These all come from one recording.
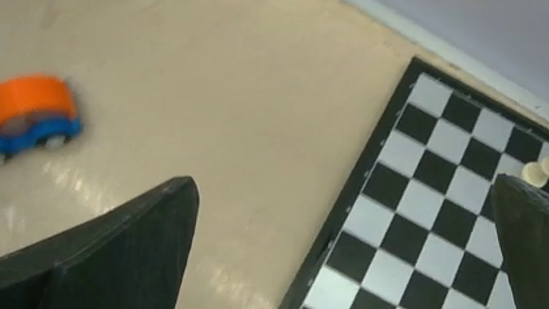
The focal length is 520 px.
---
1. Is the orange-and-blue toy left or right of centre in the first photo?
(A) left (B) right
(A) left
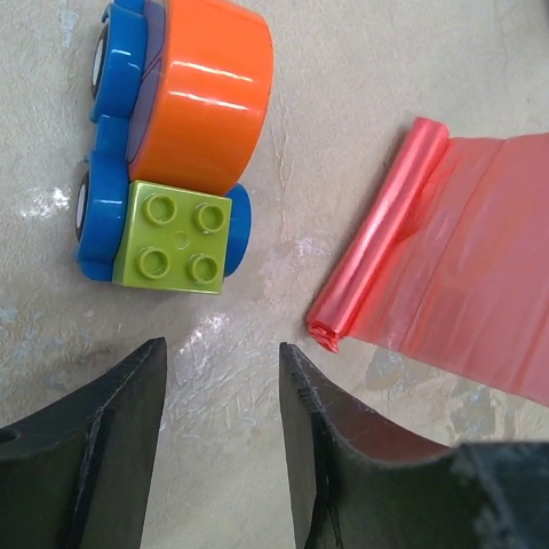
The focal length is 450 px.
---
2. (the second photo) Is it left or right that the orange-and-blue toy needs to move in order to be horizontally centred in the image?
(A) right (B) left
(A) right
